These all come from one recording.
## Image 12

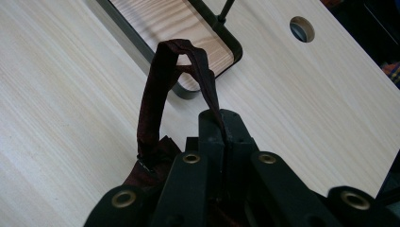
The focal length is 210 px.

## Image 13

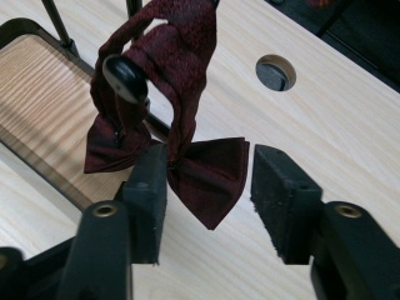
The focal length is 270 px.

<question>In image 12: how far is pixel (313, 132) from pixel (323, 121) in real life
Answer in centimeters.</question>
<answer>2.8 centimeters.</answer>
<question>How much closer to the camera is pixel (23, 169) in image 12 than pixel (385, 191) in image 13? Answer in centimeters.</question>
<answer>10.7 centimeters.</answer>
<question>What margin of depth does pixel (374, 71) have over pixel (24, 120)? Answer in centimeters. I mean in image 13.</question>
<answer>98.4 centimeters.</answer>
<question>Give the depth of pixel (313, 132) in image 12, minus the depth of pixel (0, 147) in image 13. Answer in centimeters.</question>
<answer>6.0 centimeters.</answer>
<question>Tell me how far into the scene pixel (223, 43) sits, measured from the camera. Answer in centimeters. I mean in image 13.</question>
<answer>32.0 centimeters.</answer>
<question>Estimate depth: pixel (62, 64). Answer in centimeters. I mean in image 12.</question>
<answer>22.3 centimeters.</answer>
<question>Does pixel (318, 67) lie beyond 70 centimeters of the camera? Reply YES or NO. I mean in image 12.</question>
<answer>NO.</answer>
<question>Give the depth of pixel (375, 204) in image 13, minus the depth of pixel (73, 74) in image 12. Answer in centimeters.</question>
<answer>6.5 centimeters.</answer>
